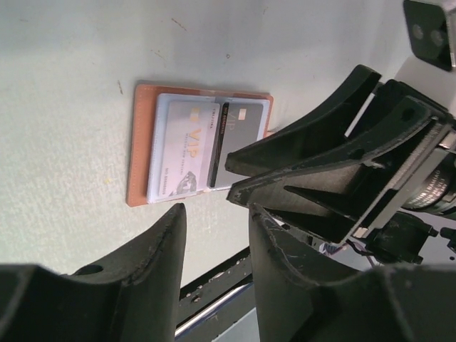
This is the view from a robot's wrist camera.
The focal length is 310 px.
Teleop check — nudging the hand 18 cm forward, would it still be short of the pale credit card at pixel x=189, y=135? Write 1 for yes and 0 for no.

0

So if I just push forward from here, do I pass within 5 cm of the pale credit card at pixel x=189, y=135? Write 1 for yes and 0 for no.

0

